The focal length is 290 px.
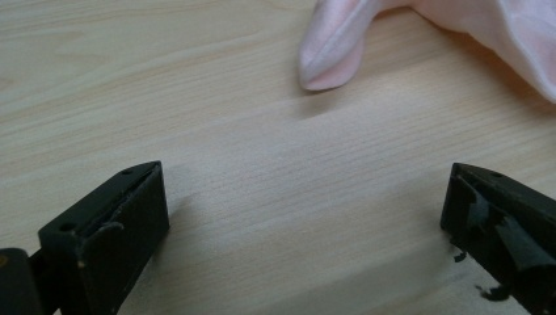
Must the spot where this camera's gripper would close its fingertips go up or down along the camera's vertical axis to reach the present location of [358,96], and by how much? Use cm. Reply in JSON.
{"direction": "up", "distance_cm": 3.4}

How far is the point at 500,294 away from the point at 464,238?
2.6 cm

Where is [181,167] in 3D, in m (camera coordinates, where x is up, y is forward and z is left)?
(-0.004, 0.110, 0.037)

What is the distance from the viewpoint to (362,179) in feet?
0.351

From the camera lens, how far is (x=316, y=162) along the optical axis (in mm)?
110

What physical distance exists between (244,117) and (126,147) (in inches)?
1.93

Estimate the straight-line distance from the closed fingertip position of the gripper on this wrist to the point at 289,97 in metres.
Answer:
0.035

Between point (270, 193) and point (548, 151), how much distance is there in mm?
107

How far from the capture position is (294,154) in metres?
0.112

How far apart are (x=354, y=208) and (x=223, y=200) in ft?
0.156

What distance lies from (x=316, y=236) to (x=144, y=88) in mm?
98

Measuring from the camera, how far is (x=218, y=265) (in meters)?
0.094

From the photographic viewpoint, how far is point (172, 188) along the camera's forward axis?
0.107 metres

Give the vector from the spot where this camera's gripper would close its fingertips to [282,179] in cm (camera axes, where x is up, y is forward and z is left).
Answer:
(-0.1, -0.6, 0.8)

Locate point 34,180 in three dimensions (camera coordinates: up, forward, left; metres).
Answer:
(-0.009, 0.109, 0.094)

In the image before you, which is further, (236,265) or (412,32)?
(412,32)

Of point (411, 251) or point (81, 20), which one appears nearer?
point (411, 251)

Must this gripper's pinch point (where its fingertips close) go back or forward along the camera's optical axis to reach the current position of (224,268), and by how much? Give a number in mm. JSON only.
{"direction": "back", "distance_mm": 20}

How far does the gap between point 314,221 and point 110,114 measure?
9.6 centimetres

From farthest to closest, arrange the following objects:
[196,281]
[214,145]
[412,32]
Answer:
[412,32] > [214,145] > [196,281]

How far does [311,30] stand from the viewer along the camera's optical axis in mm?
117

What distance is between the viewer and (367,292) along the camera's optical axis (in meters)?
0.090

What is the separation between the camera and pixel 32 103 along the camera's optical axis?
12.4 centimetres

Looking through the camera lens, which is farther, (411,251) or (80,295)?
(411,251)

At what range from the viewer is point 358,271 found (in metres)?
0.093

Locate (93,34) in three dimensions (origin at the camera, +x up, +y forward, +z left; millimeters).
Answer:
(62, 142, 93)

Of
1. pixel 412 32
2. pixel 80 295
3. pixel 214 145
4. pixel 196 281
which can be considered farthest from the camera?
pixel 412 32
